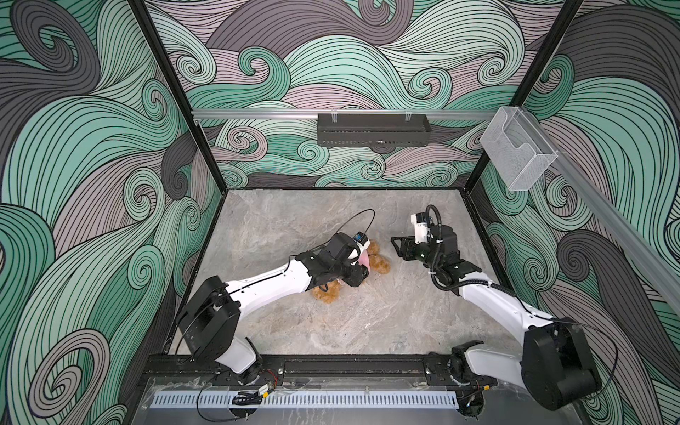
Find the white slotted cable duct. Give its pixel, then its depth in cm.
(446, 399), 70.8 cm
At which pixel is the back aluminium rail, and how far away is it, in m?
(195, 113), 0.960 m
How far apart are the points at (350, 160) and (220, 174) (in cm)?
60.7
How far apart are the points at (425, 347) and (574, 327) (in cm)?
45.4
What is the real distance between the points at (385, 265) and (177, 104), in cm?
93.9
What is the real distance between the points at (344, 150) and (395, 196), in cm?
32.9
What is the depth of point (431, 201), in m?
1.191
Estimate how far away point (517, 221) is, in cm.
95.7
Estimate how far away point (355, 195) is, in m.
1.204
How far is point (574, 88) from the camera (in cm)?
72.9
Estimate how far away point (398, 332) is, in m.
0.825
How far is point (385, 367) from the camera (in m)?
0.761
